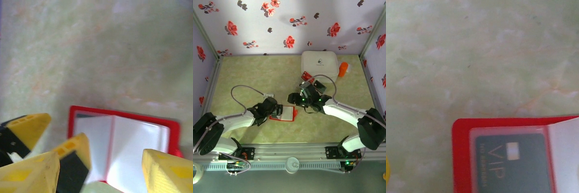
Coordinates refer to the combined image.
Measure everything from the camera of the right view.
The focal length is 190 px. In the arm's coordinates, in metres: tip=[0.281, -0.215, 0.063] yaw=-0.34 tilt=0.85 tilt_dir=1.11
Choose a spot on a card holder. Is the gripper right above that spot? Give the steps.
Card holder: pixel (462, 162)
Going straight down, the gripper lands at: (477, 154)
Gap right in the image ≈ -0.009 m
Gap up in the image ≈ -0.005 m
Image right, in the arm's axes = (cos(yaw), sin(yaw)) = (cos(-0.34), sin(-0.34)) = (0.943, -0.333)
Image up, in the arm's axes = (-sin(yaw), cos(yaw)) = (0.333, 0.943)
Move = gap right × image right + gap up × image up = -0.009 × (0.943, -0.333) + (-0.005) × (0.333, 0.943) = (-0.010, -0.002) m
Target = tip + move = (0.281, -0.215) + (-0.010, -0.002) = (0.271, -0.217) m
Distance to move = √((-0.010)² + (-0.002)²) = 0.010 m
Lined up (within 0.02 m)? 0.010 < 0.02, so yes
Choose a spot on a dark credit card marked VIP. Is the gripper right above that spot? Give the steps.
Dark credit card marked VIP: pixel (518, 171)
Going straight down, the gripper lands at: (477, 154)
Gap right in the image ≈ 0.027 m
Gap up in the image ≈ -0.010 m
Image right, in the arm's axes = (cos(yaw), sin(yaw)) = (cos(-0.34), sin(-0.34)) = (0.943, -0.333)
Image up, in the arm's axes = (-sin(yaw), cos(yaw)) = (0.333, 0.943)
Move = gap right × image right + gap up × image up = 0.027 × (0.943, -0.333) + (-0.010) × (0.333, 0.943) = (0.022, -0.018) m
Target = tip + move = (0.281, -0.215) + (0.022, -0.018) = (0.303, -0.233) m
Distance to move = √(0.022² + (-0.018)²) = 0.028 m
Lined up (within 0.02 m)? 0.028 ≥ 0.02, so no
